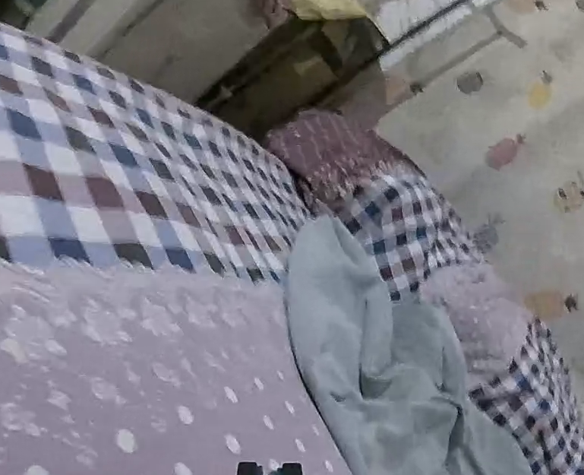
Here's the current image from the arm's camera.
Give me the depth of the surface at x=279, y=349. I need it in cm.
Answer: It's 35.8 cm away.
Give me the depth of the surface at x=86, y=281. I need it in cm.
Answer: It's 20.8 cm away.
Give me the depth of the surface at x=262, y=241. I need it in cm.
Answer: It's 53.6 cm away.
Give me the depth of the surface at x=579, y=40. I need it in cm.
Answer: It's 131.5 cm away.
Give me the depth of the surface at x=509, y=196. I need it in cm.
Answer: It's 136.8 cm away.
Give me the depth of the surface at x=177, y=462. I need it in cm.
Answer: It's 17.4 cm away.
